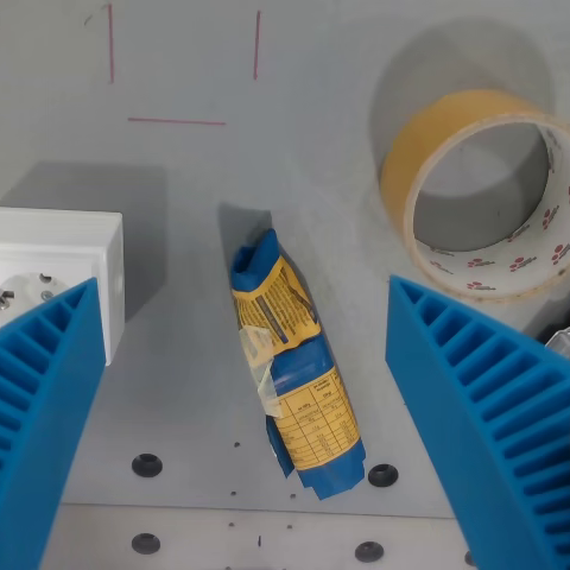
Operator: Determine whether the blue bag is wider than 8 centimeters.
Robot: No.
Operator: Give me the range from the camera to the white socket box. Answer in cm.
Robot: 31.9
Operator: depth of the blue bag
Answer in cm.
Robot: 36.9
